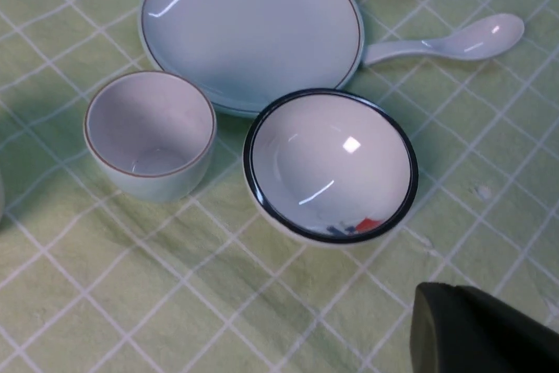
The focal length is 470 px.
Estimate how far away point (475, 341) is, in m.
0.091
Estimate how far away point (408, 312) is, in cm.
31.8
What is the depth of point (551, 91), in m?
0.414
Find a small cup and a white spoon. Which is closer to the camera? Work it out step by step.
Small cup: pixel (150, 120), depth ≈ 31.7 cm
White spoon: pixel (489, 35), depth ≈ 40.3 cm
Depths: 31.7 < 40.3
Closer to the camera: small cup
